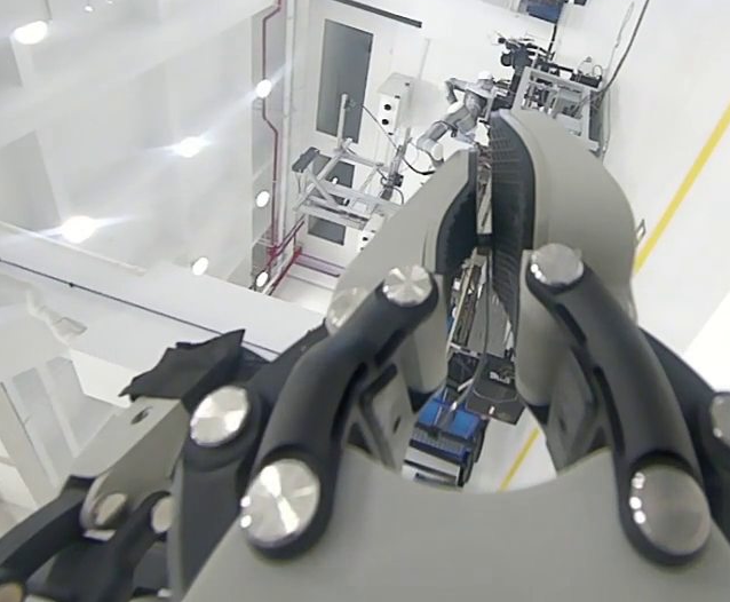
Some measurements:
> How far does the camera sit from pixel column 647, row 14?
3.31 meters from the camera.
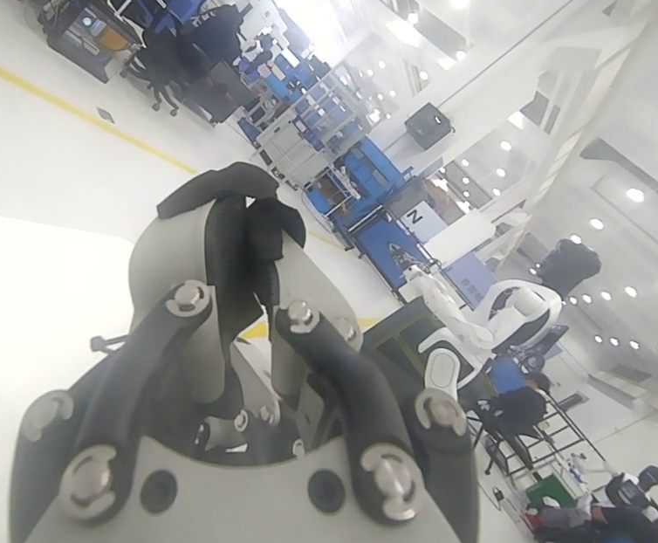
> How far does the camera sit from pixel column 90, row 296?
0.46 meters from the camera.
